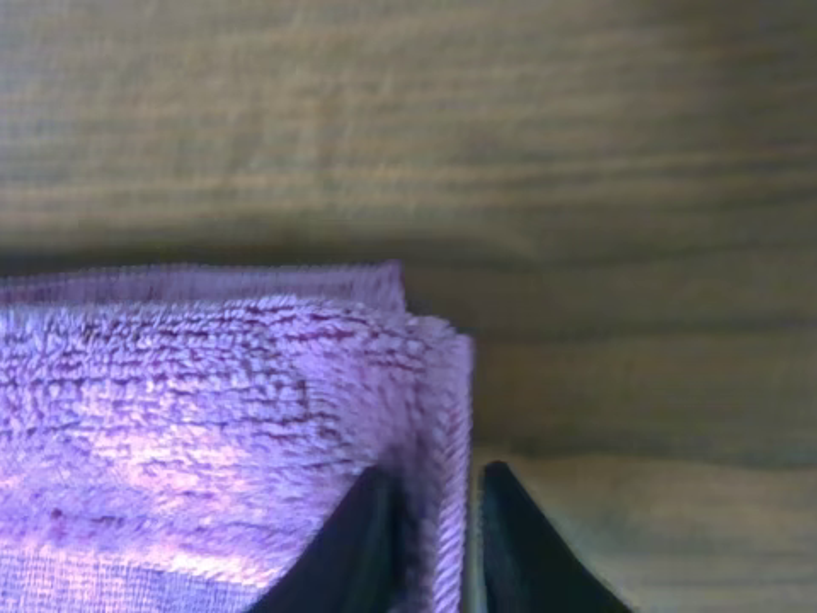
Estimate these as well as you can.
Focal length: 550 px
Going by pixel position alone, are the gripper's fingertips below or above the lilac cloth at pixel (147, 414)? Below
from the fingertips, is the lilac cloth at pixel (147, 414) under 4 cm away No
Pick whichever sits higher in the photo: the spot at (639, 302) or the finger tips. The spot at (639, 302)
